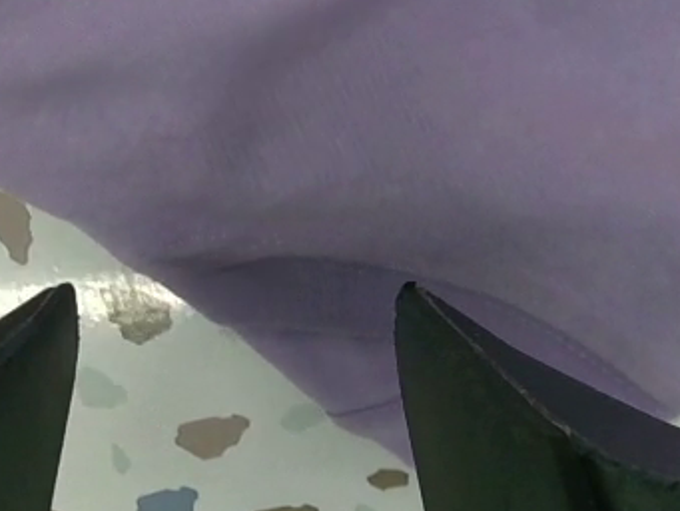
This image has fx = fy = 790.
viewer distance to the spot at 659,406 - 0.192 metres
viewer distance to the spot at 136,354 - 0.204 metres
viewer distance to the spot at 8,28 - 0.141 metres
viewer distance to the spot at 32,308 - 0.127 metres
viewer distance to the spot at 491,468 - 0.099 metres
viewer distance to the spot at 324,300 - 0.189 metres
